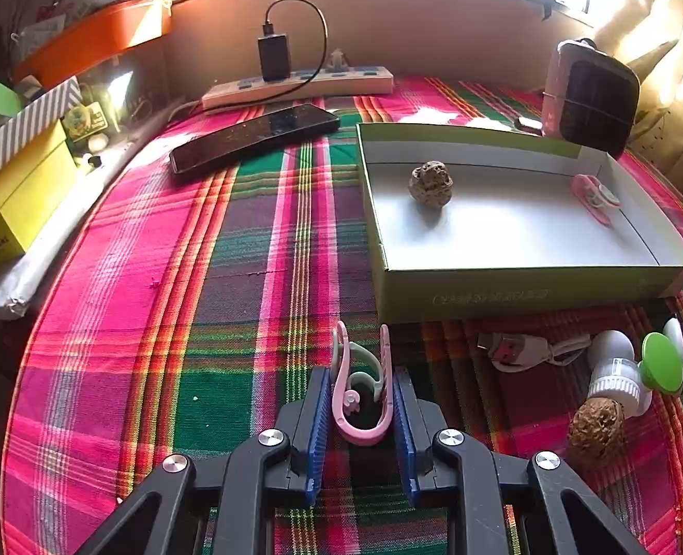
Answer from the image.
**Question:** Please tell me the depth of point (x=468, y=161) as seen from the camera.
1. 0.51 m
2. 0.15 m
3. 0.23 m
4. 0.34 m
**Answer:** 3. 0.23 m

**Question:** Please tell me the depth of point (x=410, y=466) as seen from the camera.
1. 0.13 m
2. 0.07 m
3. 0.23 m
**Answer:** 2. 0.07 m

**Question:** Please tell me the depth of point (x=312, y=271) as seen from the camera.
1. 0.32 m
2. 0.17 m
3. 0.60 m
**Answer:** 2. 0.17 m

